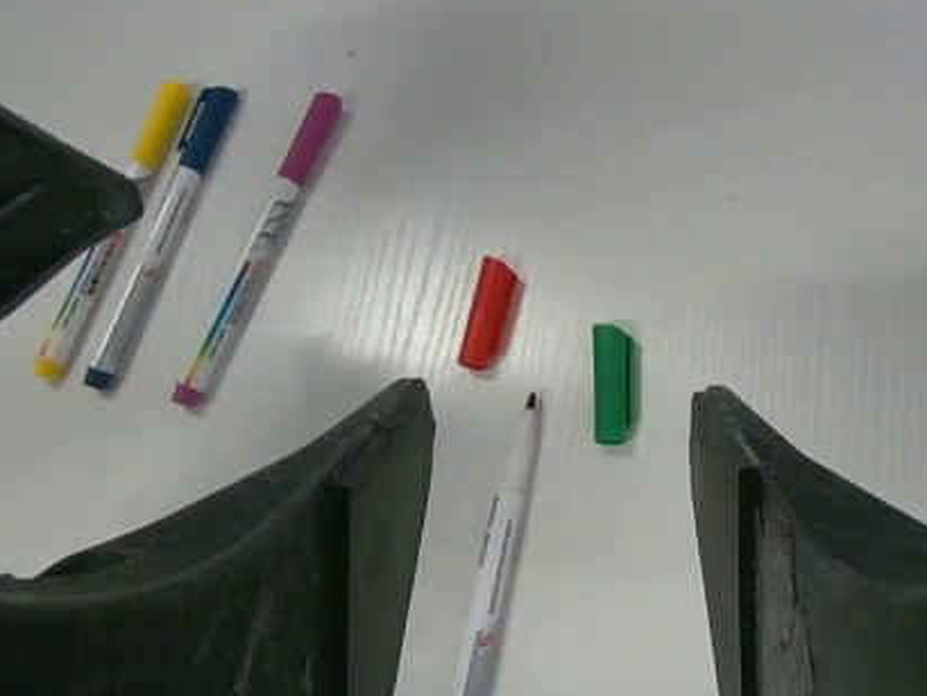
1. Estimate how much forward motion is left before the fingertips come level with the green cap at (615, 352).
Approx. 100 mm.
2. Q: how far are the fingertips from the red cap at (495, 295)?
Around 184 mm, I'd say.
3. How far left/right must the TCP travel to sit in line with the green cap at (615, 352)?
10 mm to the right, approximately.
